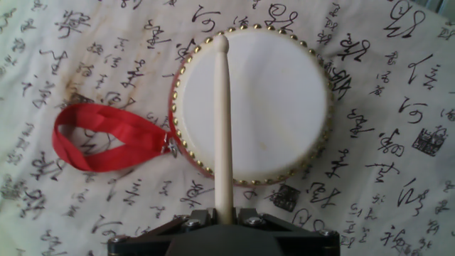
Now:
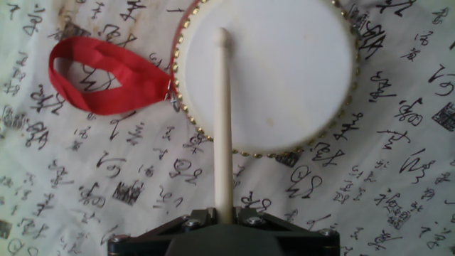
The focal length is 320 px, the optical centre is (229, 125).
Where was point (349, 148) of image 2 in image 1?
[343, 186]
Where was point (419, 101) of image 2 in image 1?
[396, 132]
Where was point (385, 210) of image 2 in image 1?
[395, 251]
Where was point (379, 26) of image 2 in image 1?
[344, 71]
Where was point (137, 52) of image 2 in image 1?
[136, 112]
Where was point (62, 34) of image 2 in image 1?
[68, 104]
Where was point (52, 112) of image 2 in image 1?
[52, 178]
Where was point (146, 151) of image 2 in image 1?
[142, 211]
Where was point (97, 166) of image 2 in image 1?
[92, 232]
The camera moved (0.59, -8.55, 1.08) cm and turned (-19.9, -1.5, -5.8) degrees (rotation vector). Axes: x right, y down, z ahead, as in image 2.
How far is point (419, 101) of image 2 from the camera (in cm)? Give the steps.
Match in image 1: (396, 132)
Lens distortion: small
Corrected for the turn = (396, 132) rotated by (19.9, 1.5, 5.8) degrees = (419, 35)
Disparity in y = 35 - 101 = -66 px
Pixels from centre = 35 - 125 = -90 px
Depth = (focal length · move down - pixels from centre · move ahead) / disparity = (320 · (-8.55) - (-90) · 1.08) / (-66) = (-2736 - (-97.2)) / (-66) = -2638.8 / (-66) = 40.0 cm
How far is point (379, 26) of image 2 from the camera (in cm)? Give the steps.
Match in image 1: (344, 71)
Lens distortion: small
Corrected for the turn = (344, 71) rotated by (19.9, 1.5, 5.8) degrees = (380, -42)
Disparity in y = -42 - 26 = -68 px
Pixels from centre = -42 - 125 = -167 px
Depth = (focal length · move down - pixels from centre · move ahead) / disparity = (320 · (-8.55) - (-167) · 1.08) / (-68) = (-2736 - (-180.36)) / (-68) = -2555.64 / (-68) = 37.6 cm
